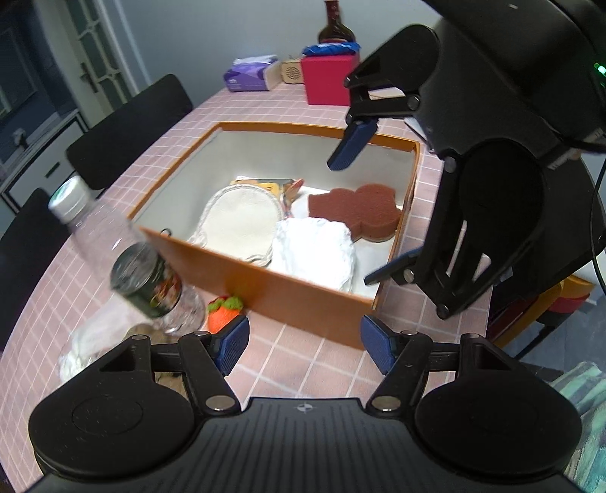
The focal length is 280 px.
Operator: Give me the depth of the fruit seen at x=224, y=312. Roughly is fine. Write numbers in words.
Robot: Twenty-eight centimetres.
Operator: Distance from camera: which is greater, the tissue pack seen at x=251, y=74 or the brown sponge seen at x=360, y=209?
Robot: The tissue pack.
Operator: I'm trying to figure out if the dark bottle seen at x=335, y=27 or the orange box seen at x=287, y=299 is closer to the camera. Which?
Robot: The orange box.
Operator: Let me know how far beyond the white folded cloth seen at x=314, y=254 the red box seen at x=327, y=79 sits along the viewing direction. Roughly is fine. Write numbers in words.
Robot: Twenty-three centimetres.
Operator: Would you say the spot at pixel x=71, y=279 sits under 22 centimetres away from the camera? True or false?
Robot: False.
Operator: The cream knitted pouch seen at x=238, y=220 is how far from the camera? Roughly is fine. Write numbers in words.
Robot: Thirty-seven centimetres.
